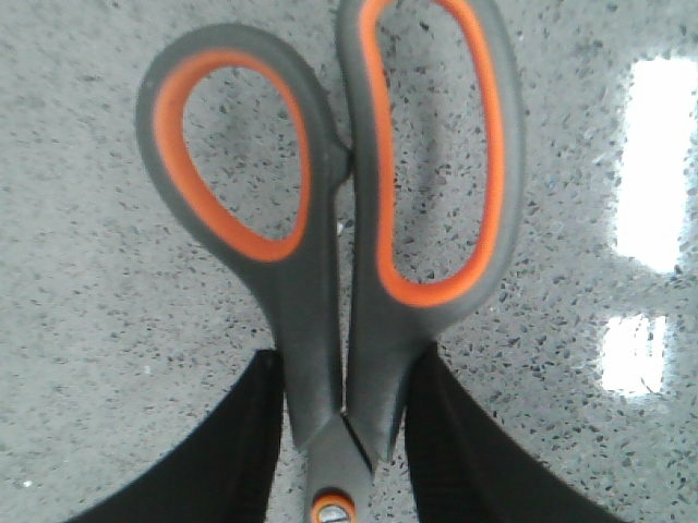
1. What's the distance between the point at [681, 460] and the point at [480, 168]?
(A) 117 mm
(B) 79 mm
(A) 117 mm
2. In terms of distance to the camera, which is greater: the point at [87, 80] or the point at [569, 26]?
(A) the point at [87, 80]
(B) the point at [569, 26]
(A) the point at [87, 80]
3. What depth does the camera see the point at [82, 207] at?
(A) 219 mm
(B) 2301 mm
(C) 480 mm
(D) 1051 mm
(A) 219 mm
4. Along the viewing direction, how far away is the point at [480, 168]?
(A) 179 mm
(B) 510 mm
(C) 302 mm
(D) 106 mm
(A) 179 mm
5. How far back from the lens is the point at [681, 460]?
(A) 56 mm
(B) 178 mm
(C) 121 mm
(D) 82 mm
(B) 178 mm
